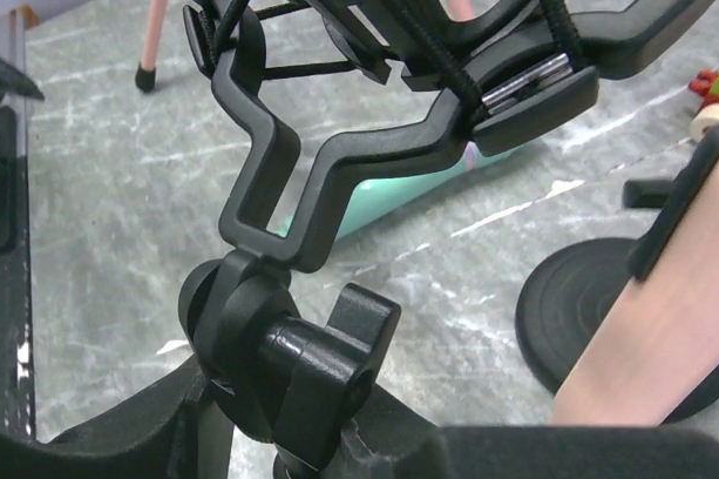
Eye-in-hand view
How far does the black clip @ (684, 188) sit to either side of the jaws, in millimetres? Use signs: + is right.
110
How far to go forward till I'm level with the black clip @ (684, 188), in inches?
0.9
